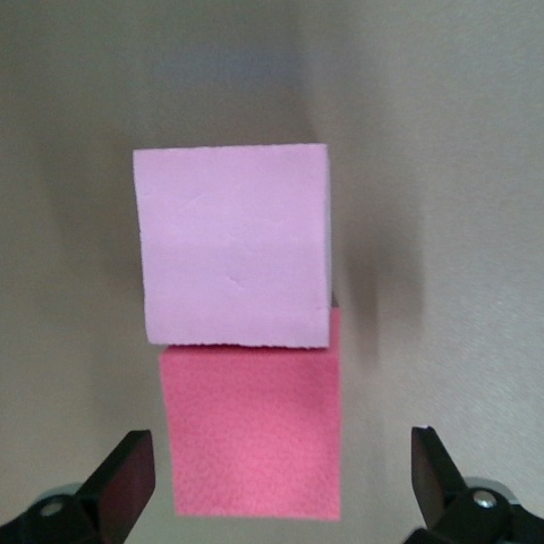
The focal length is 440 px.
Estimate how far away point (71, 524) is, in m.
0.096
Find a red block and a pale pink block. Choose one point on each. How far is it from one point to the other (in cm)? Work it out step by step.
Red block: at (254, 430), depth ≈ 14.7 cm
Pale pink block: at (237, 244), depth ≈ 13.9 cm
Gap across the image ≈ 6.2 cm
Depth gap = 14.7 - 13.9 = 0.8 cm
Straight-line distance = √(gap across the image² + depth gap²) = √(6.2² + 0.8²) = 6.3 cm
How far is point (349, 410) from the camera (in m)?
0.206
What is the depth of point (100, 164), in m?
0.202
